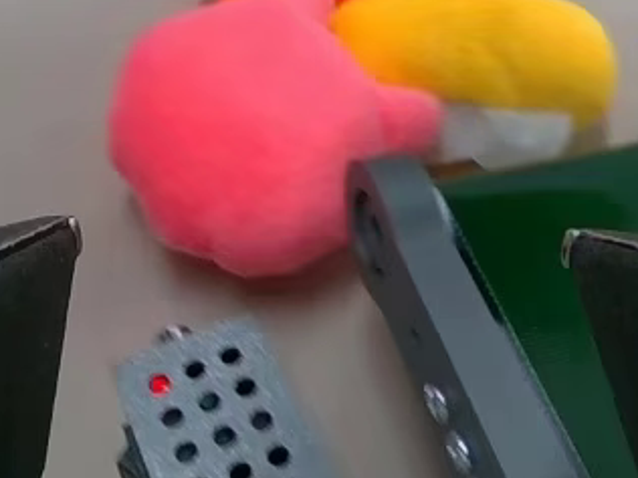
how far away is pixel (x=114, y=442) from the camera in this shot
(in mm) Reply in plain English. Around 227 millimeters.
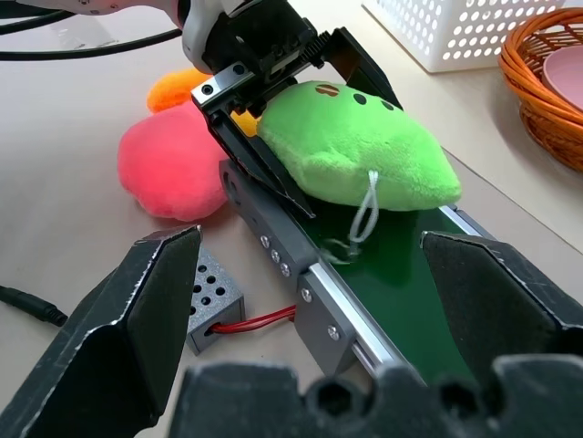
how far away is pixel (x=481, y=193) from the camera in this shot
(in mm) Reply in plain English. Around 317 millimeters.
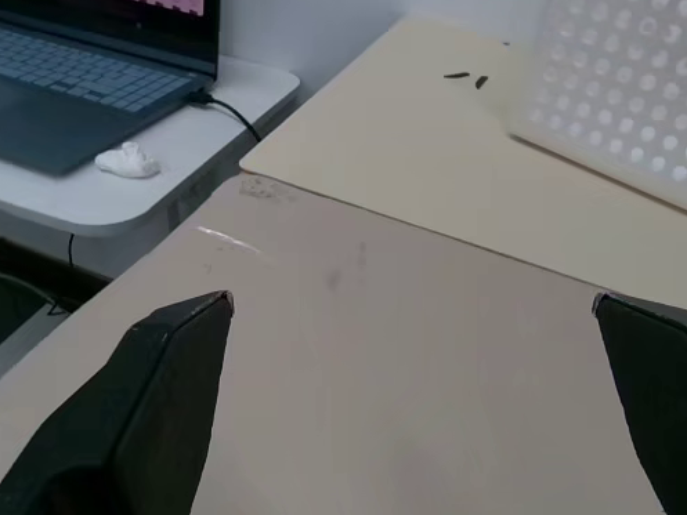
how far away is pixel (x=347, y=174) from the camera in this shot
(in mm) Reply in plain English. Around 335 millimeters.
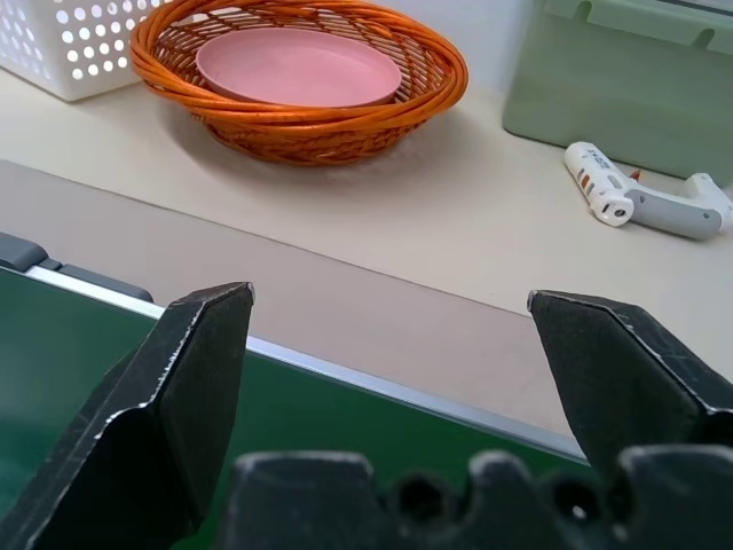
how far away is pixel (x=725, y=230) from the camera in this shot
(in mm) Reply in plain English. Around 415 millimeters.
